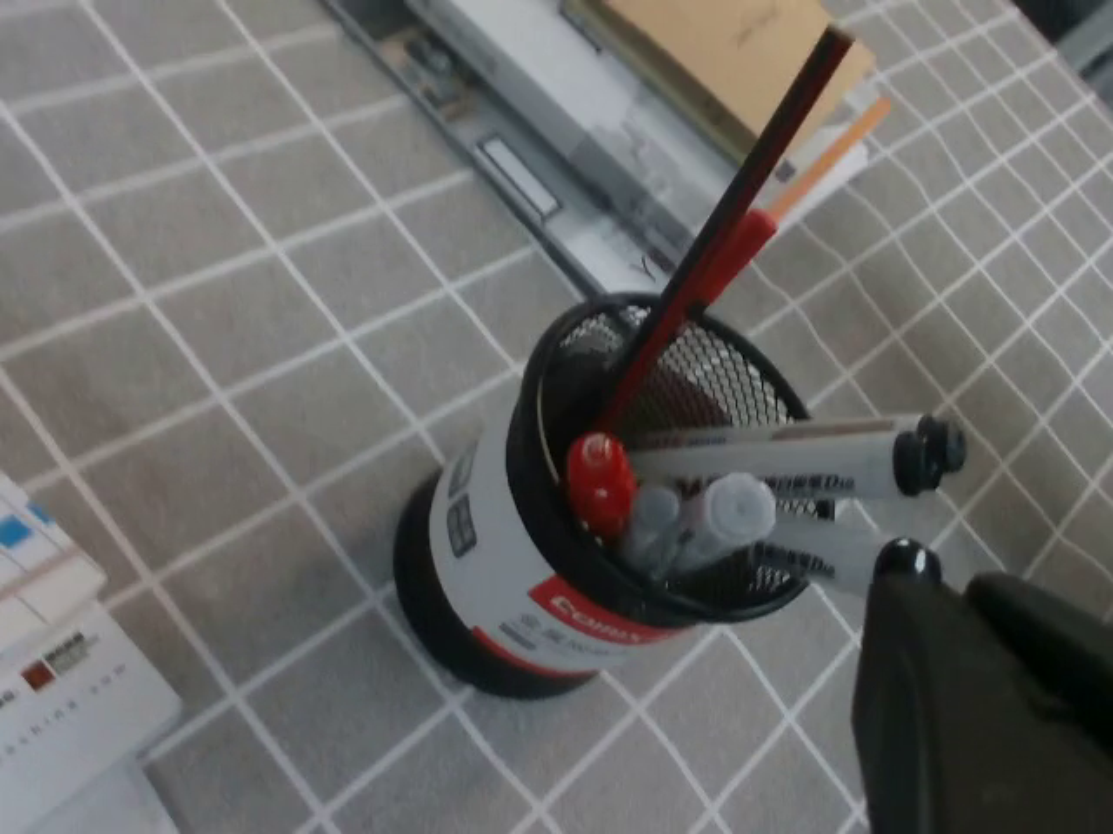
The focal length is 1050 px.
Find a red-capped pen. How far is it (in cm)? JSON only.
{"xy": [595, 482], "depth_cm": 22.8}
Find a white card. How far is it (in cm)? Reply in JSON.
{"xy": [53, 687], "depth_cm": 25.9}
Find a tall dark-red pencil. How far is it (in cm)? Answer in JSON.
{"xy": [739, 209], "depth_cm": 24.3}
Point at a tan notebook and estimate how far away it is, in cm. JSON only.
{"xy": [696, 52], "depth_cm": 45.2}
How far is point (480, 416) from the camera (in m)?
0.356
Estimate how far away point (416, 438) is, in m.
0.340
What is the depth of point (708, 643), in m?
0.357
